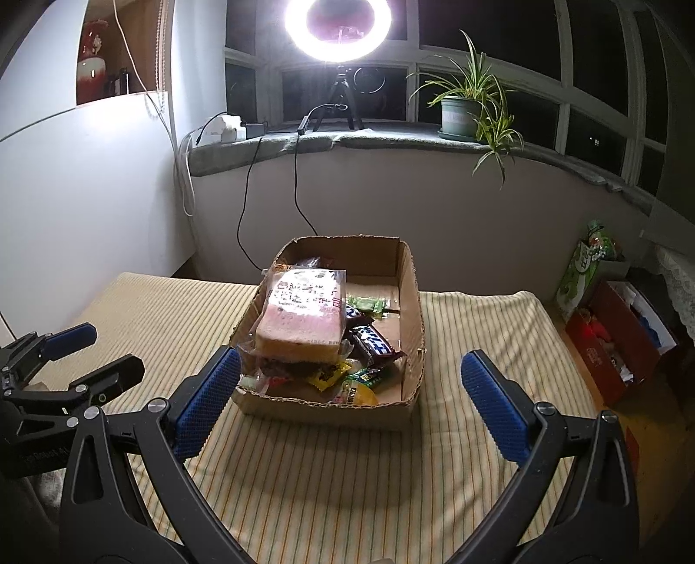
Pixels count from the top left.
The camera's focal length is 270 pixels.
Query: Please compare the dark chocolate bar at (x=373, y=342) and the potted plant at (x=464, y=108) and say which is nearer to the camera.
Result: dark chocolate bar
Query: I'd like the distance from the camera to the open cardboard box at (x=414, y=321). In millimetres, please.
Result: 262
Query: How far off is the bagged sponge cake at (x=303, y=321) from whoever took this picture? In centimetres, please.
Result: 25.1
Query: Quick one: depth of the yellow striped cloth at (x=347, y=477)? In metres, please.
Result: 0.176
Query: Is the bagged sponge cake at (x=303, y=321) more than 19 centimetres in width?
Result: No.
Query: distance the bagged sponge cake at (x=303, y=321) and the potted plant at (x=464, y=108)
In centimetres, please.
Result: 59.0
